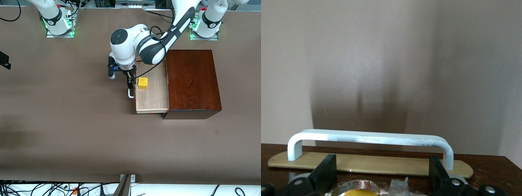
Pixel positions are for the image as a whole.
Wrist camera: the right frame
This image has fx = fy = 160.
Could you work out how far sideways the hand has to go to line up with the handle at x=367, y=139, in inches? left 0.6
